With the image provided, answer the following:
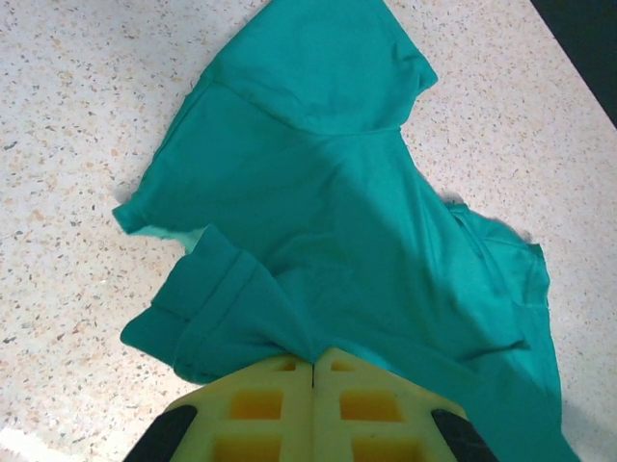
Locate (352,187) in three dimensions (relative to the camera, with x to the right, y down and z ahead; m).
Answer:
(0.037, -0.037, 0.320)

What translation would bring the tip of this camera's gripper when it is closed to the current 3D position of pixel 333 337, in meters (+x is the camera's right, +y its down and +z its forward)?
(0.019, 0.054, 0.217)

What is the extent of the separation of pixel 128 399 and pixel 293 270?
145mm

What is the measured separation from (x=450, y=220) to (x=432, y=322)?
0.099m

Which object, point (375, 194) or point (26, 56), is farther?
point (375, 194)

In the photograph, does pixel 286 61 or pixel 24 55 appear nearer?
pixel 24 55

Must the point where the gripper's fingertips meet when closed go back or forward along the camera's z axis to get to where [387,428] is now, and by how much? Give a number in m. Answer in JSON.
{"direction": "back", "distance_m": 0.035}

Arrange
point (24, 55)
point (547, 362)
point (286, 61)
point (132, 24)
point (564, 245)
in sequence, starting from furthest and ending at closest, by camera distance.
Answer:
point (564, 245) > point (547, 362) > point (286, 61) > point (132, 24) > point (24, 55)

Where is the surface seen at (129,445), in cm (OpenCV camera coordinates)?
(-12.1, 14.6, 25.2)

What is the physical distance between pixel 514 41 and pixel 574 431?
1.531ft

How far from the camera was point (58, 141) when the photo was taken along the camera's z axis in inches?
9.42

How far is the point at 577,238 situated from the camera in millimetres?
460

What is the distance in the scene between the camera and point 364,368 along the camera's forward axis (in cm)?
7.7

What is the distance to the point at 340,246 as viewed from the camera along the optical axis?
316mm

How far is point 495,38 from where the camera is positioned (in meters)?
0.407

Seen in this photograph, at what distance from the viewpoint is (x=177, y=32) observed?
271 mm

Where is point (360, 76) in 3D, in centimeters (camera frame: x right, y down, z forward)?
(4.5, -13.6, 32.9)

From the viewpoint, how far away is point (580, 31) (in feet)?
1.412

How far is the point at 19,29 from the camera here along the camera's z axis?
232 mm

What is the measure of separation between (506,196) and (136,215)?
36.9 centimetres

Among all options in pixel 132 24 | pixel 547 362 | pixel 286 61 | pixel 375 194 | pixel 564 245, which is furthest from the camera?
pixel 564 245

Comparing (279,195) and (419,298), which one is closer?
(279,195)

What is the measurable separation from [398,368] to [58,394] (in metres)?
0.259

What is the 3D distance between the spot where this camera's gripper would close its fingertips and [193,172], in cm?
20.9

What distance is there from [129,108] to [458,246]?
0.305 metres

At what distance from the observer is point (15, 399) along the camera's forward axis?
227mm

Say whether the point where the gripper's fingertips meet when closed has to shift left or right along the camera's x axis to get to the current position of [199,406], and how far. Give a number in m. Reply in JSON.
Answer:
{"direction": "left", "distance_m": 0.020}
